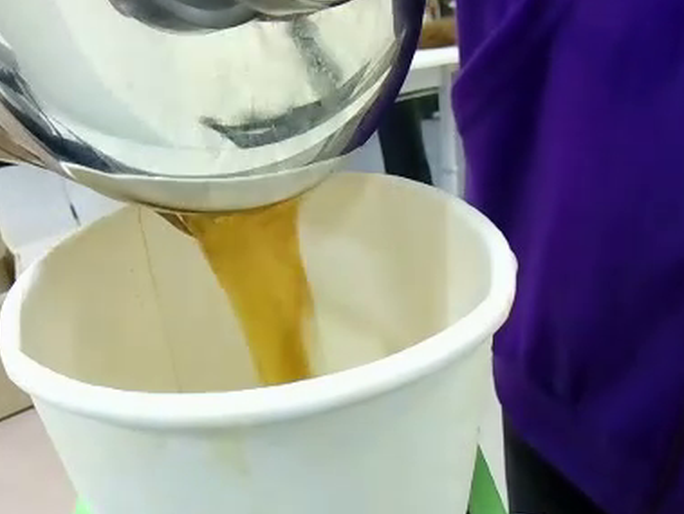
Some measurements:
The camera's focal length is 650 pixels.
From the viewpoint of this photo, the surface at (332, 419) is 7 cm away.
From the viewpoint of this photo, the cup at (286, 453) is 7 cm away.
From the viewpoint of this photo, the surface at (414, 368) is 7 cm away.
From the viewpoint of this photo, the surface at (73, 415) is 7 cm away.
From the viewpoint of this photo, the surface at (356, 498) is 7 cm away.
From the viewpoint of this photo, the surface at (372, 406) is 7 cm away.
